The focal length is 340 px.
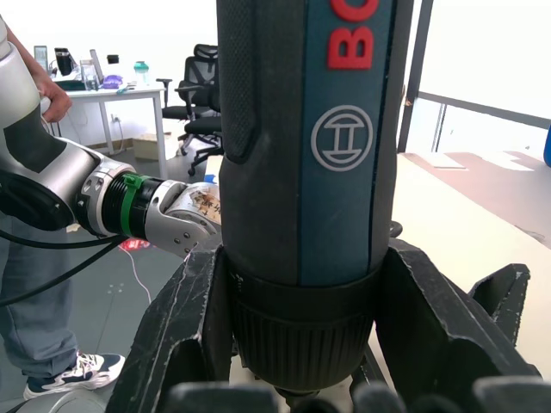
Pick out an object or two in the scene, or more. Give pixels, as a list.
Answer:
- person (34,301)

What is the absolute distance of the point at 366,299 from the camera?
0.075 metres

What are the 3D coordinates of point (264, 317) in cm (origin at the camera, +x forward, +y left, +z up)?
(7.4, 0.3, -2.5)

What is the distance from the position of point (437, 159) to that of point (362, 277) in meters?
0.693

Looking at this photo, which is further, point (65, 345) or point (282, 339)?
point (65, 345)

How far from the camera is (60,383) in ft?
3.083

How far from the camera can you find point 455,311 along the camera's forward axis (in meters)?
0.060

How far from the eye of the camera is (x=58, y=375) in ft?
3.076

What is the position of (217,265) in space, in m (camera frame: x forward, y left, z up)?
(0.075, 0.013, -0.014)

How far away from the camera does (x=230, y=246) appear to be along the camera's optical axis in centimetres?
7.4

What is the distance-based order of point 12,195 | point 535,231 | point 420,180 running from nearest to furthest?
1. point 12,195
2. point 535,231
3. point 420,180

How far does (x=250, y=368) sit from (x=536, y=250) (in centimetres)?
40.4

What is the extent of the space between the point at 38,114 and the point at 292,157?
268mm

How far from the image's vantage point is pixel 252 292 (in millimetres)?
73

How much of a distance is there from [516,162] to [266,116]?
2.595ft

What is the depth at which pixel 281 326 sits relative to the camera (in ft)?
0.241

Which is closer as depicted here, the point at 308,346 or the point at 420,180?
the point at 308,346

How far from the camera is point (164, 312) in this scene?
6.2 cm
